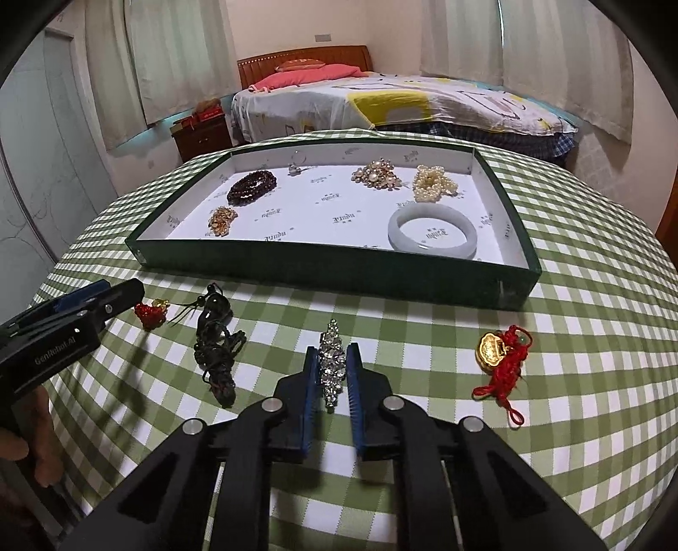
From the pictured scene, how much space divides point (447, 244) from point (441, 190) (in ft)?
0.253

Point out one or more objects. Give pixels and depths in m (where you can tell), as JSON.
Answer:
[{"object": "dark bead bracelet", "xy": [251, 186]}, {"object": "black cord necklace", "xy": [216, 343]}, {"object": "rhinestone brooch", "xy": [332, 365], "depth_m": 0.121}, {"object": "small red-and-gold charm", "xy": [151, 313], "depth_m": 0.153}, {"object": "green tray", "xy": [322, 271], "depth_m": 0.149}, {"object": "white bangle", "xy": [432, 232]}]

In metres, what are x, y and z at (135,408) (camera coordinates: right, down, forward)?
(-0.122, 0.074, 0.115)

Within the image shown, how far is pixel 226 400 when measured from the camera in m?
0.115

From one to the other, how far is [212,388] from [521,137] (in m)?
1.116

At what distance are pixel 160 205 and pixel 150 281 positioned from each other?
9.0 centimetres

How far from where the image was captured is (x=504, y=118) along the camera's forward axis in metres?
0.587

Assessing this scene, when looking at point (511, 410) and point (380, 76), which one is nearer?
point (511, 410)

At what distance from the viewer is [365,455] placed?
60 mm

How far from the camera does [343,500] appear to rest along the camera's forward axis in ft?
0.268

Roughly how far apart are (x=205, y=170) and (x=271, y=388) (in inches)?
11.42

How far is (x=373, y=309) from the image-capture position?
147mm

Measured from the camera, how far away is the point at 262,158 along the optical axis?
31.3cm

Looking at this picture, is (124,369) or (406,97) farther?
(406,97)

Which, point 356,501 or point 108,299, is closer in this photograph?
point 356,501

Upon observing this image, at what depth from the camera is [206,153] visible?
5.670ft

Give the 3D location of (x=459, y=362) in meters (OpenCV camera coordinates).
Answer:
(0.066, 0.037, 0.117)

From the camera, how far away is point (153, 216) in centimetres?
21.8
